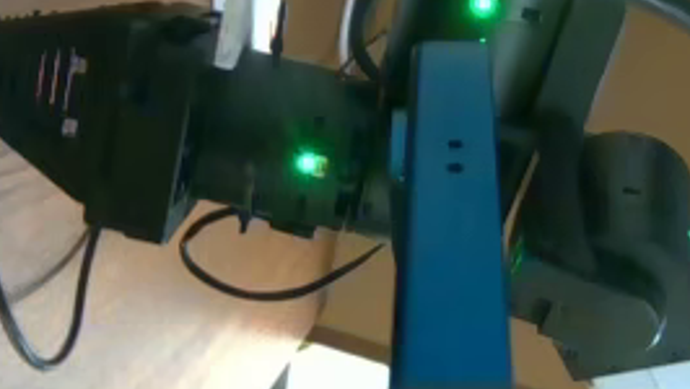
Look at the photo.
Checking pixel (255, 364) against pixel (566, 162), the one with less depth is pixel (566, 162).
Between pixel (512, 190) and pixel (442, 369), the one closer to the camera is pixel (442, 369).
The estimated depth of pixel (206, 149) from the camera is 11 in.
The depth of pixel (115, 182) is 11 in.
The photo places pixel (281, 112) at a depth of 11 in.
